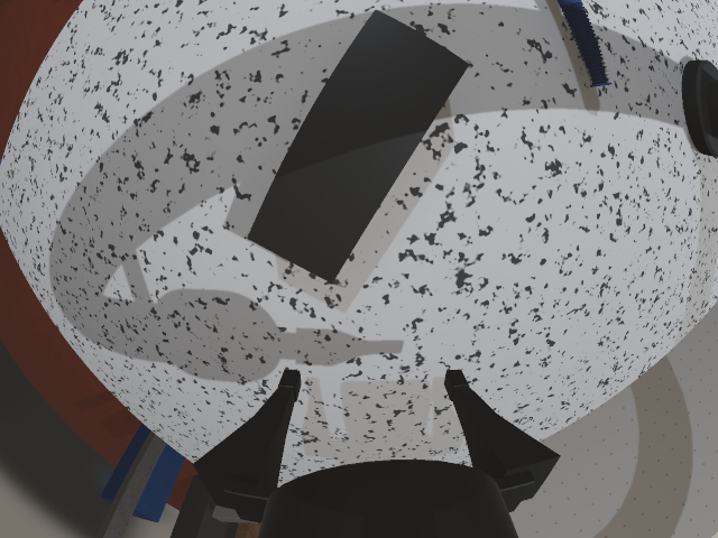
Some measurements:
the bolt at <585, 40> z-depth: 3.7 inches.
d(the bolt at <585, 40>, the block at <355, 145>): 6.0 inches.
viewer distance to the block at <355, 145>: 4.3 inches.
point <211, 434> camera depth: 10.1 inches.
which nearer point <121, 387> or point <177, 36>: Point <177, 36>.
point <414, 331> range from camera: 7.5 inches.
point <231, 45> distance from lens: 4.7 inches.
